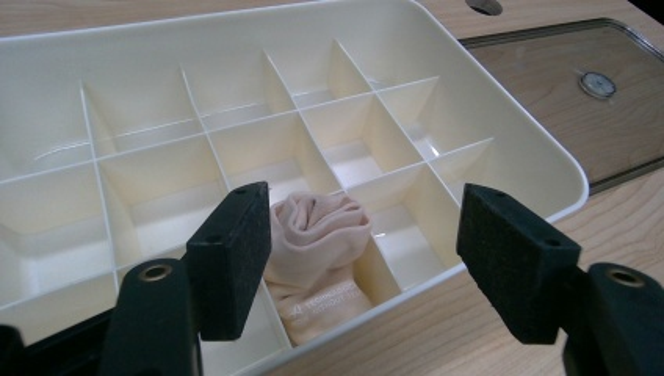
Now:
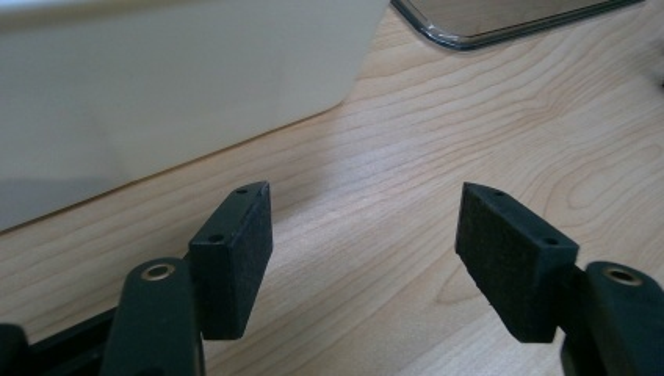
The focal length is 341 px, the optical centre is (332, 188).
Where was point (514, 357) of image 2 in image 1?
out of view
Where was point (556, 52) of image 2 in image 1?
[662, 192]
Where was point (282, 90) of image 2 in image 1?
hidden
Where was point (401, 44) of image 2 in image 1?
hidden
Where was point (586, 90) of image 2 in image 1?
out of view
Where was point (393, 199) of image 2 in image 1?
hidden
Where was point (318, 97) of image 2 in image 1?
hidden
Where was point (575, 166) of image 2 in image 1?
out of view
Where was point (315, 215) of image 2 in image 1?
[486, 340]
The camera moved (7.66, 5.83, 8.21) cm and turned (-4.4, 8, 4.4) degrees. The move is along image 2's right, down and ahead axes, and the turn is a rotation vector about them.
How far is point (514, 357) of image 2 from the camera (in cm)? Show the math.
In image 1: out of view, so can't triangulate
Depth ≈ 13.0 cm
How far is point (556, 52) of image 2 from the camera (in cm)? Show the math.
In image 1: (662, 192)
Lens distortion: small
Without the rotation = (662, 192) rotated by (4.4, -8, -4.4) degrees = (580, 146)
Shift in y = 146 - 52 = 94 px
Pixels from centre = 146 - 188 = -42 px
Depth = (focal length × move down - pixels from centre × move ahead) / shift = (341 × 5.83 - (-42) × 8.21) / 94 = (1988.03 - (-344.82)) / 94 = 2332.85 / 94 = 24.8 cm
